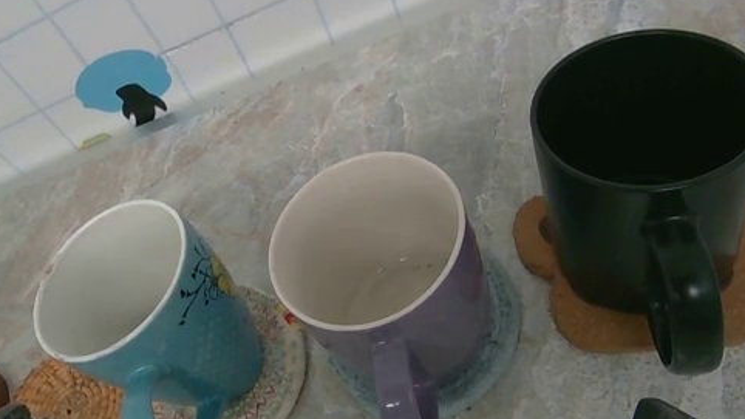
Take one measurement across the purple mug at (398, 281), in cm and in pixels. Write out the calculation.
True size ≈ 12.0 cm
Endpoints: (315, 175), (470, 374)
Apparent size = √((470 - 315)² + (374 - 175)²) = 252 px
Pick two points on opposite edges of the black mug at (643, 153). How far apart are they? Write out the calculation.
True size ≈ 11.9 cm
Endpoints: (610, 307), (670, 30)
Apparent size = √((670 - 610)² + (307 - 30)²) = 283 px
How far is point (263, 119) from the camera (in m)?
0.475
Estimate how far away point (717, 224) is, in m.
0.218
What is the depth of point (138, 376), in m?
0.253
